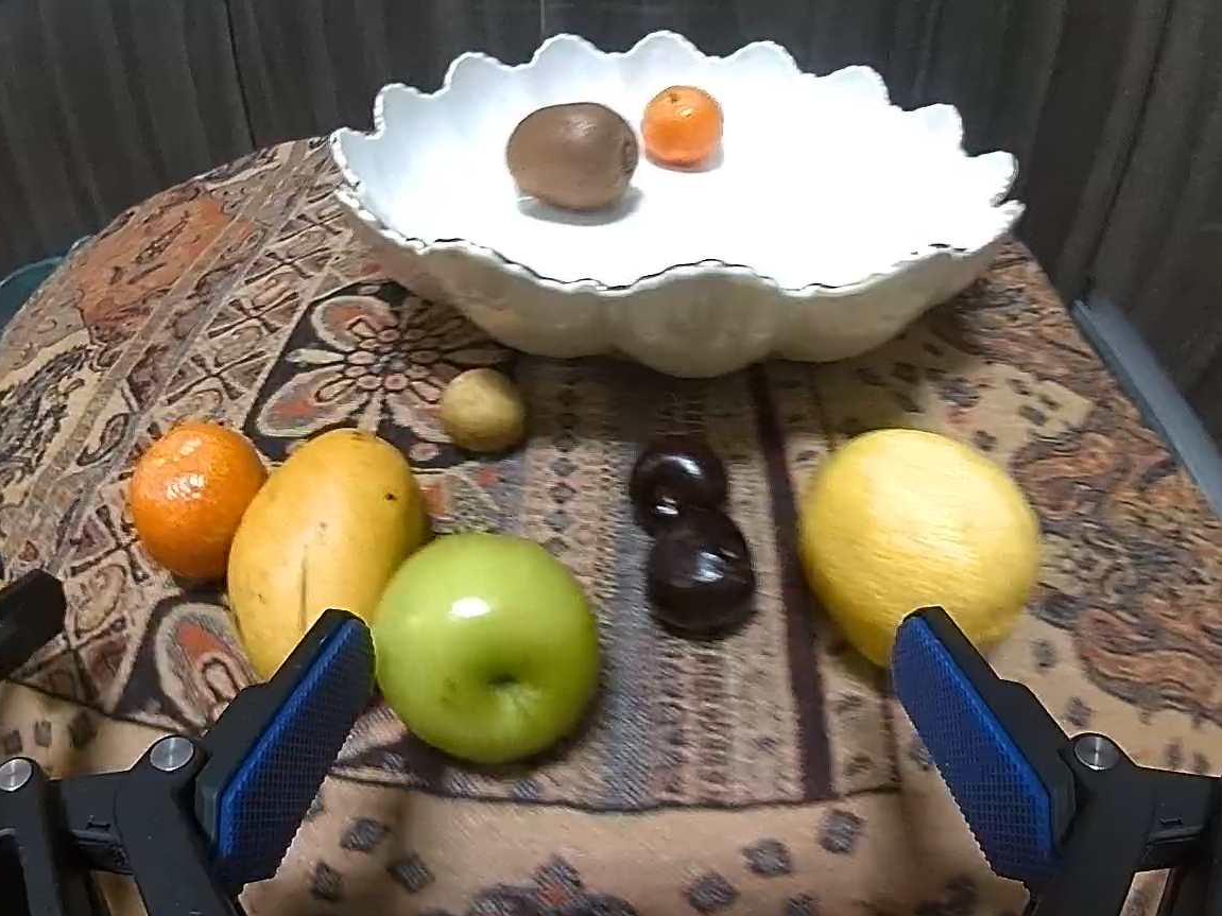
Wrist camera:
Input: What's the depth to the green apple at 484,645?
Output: 4.5 inches
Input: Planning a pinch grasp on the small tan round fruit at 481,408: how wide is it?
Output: 1.0 inches
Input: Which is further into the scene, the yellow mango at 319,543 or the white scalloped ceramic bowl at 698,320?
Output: the white scalloped ceramic bowl
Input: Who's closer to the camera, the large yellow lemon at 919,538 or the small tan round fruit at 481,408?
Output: the large yellow lemon
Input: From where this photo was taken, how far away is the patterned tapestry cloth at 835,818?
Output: 4.8 inches
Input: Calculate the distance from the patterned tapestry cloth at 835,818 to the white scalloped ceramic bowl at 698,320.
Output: 4.9 inches
